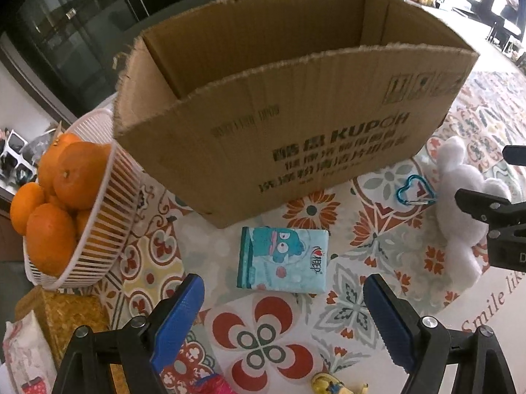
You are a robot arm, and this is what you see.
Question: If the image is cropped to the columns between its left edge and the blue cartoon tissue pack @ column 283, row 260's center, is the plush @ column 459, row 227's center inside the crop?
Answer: No

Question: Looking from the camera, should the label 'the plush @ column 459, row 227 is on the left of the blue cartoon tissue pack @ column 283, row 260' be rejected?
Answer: Yes

